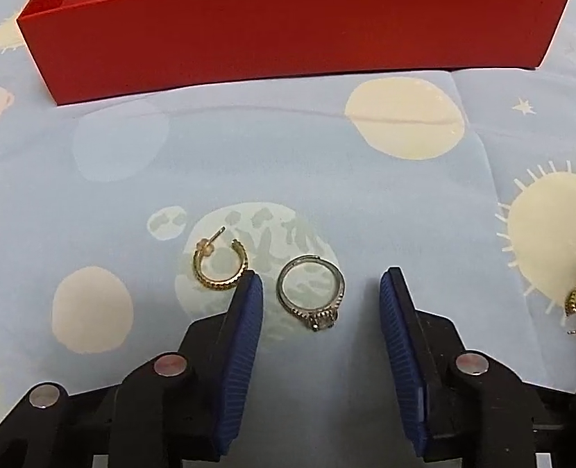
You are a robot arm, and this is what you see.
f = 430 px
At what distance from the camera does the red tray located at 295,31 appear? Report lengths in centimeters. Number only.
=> 15.4
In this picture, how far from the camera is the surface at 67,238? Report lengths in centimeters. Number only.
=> 13.9
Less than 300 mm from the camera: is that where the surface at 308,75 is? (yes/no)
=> yes
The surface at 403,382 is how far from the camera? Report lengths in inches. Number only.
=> 3.5
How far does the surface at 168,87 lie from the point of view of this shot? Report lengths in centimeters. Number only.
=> 17.3
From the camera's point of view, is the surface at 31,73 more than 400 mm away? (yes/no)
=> no
